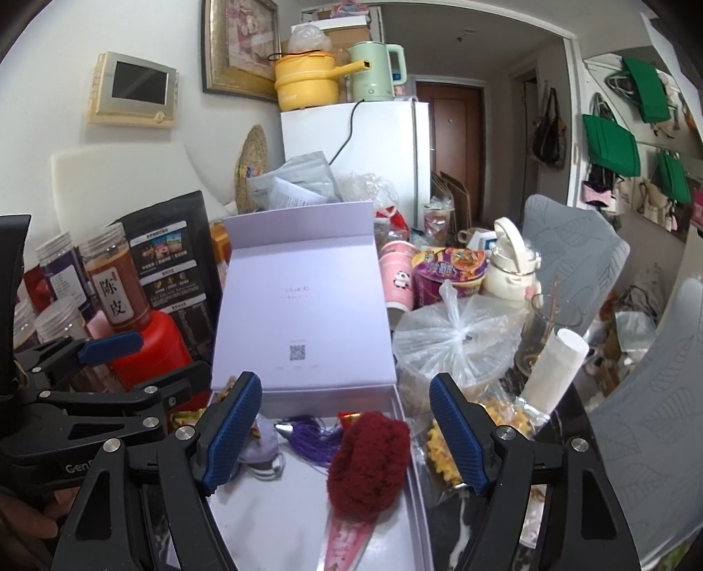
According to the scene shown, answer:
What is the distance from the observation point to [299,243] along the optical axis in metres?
0.41

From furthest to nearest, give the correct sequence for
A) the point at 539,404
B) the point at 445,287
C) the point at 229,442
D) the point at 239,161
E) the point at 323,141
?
the point at 323,141
the point at 239,161
the point at 445,287
the point at 539,404
the point at 229,442

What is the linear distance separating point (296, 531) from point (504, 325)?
311 mm

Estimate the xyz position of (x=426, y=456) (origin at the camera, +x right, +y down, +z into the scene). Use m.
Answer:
(0.080, 0.178, 0.245)

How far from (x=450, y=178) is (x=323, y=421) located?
1.38m

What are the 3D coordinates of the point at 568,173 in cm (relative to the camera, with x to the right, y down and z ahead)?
(141.1, -74.6, 129.6)

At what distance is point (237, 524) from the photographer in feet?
0.62

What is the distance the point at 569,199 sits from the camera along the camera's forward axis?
4.306 feet

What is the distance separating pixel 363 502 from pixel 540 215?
81.0cm

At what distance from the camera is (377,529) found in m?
0.19

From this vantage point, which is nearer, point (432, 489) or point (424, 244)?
point (432, 489)

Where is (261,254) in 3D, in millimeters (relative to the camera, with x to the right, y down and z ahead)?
(-134, -47, 402)

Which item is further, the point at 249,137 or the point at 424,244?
the point at 424,244

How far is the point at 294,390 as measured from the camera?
293mm

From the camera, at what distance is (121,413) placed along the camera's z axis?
0.08 meters

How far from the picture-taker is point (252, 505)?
0.21m

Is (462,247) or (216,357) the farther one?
(462,247)

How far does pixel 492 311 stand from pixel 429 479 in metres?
0.20

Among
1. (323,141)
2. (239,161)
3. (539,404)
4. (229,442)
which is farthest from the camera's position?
(323,141)

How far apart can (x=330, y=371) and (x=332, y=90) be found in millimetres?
918

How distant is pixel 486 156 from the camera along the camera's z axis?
3027 millimetres

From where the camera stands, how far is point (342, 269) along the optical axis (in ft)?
1.25

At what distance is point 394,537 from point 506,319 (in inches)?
10.26
